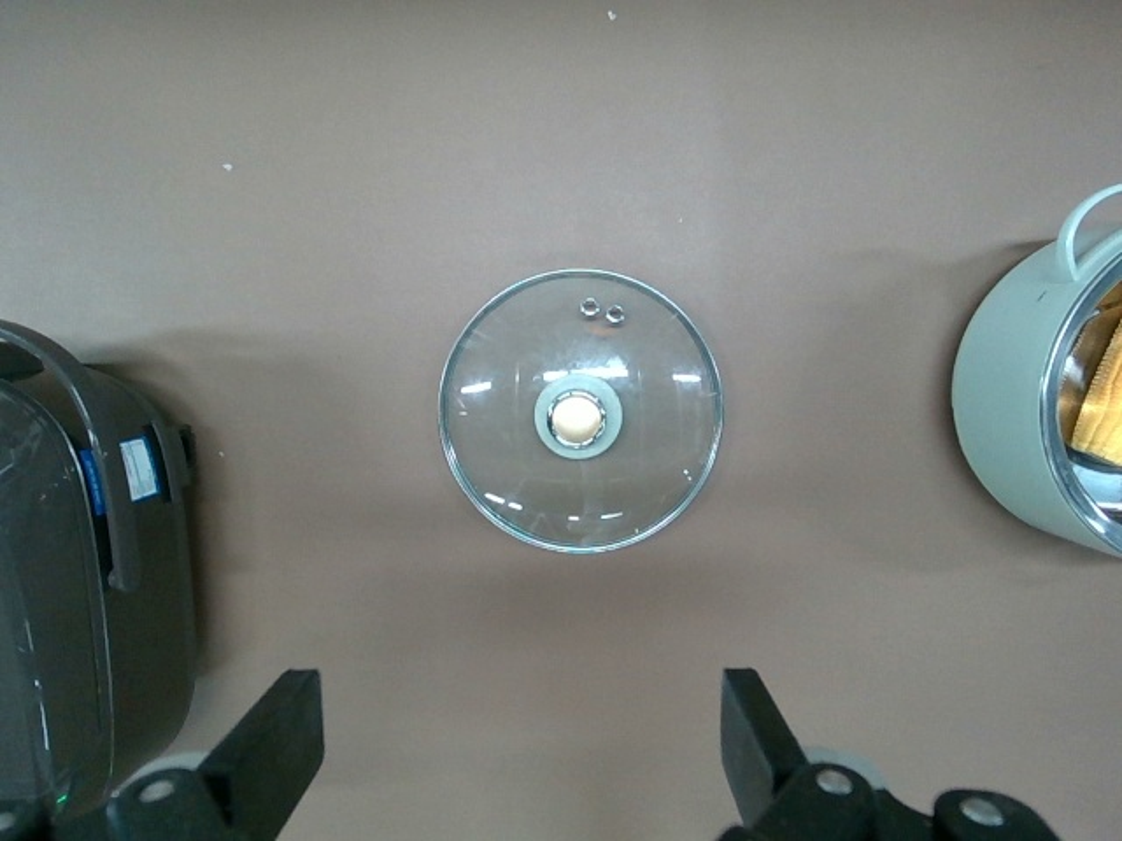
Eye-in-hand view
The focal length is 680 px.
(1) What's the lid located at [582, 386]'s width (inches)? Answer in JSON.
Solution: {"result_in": 9.2}
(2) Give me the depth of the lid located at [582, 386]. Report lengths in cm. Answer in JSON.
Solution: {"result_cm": 53.7}
